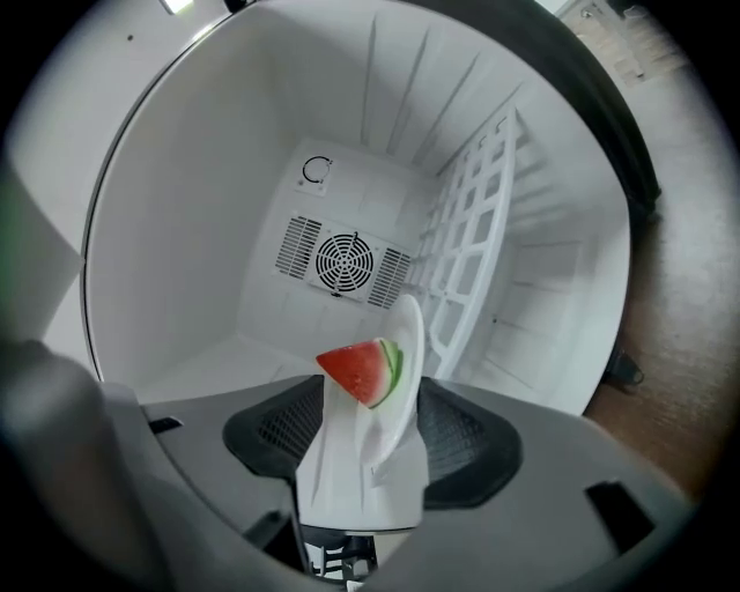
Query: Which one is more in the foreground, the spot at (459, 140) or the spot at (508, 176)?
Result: The spot at (508, 176)
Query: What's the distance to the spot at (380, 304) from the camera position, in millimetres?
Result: About 267 mm
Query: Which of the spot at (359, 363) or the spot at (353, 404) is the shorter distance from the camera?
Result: The spot at (359, 363)
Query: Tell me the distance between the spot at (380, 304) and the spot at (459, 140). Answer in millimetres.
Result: About 242 mm
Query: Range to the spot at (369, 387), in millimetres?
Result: About 124 mm
